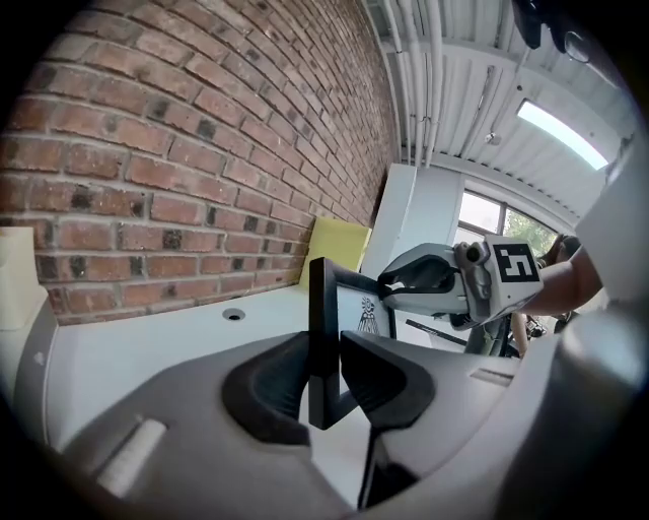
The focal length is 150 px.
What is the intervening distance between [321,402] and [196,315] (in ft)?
1.203

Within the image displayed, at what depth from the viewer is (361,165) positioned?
0.886 m

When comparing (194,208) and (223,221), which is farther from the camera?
(223,221)

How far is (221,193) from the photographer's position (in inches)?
11.69

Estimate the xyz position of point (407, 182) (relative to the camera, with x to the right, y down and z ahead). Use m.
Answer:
(0.810, -0.755, 1.292)

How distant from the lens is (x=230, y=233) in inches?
13.95

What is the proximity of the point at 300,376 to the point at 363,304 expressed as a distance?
8.0 centimetres

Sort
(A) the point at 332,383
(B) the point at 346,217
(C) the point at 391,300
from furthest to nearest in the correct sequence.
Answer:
(B) the point at 346,217, (C) the point at 391,300, (A) the point at 332,383

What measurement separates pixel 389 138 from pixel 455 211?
162.3 cm

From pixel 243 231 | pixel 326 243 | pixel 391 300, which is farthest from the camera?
pixel 326 243

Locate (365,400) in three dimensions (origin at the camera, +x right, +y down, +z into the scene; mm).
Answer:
(25, 83, 70)

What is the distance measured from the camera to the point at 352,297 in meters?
0.126

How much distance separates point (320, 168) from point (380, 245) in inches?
41.42

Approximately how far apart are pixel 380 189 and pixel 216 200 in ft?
5.201

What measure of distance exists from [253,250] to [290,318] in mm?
230

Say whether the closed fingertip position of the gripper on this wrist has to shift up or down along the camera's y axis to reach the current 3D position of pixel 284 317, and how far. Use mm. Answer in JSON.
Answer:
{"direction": "down", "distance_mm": 113}

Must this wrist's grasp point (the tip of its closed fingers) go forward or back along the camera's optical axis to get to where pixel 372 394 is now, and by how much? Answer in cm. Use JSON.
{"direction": "back", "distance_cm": 4.6}

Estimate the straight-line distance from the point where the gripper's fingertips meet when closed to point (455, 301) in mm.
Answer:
144

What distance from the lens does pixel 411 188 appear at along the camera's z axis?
127.8cm

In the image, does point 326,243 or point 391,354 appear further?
point 326,243

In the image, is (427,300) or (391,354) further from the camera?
(427,300)

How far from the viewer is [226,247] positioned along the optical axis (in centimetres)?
35.5

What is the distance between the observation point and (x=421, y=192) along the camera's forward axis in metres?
2.107

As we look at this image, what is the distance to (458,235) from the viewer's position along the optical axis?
2.008 m

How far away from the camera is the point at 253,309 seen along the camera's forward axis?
405 mm

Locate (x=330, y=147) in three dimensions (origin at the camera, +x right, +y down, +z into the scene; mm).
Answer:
(26, -474, 564)

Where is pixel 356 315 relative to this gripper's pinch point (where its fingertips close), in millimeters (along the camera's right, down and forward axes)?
(20, -6, 15)
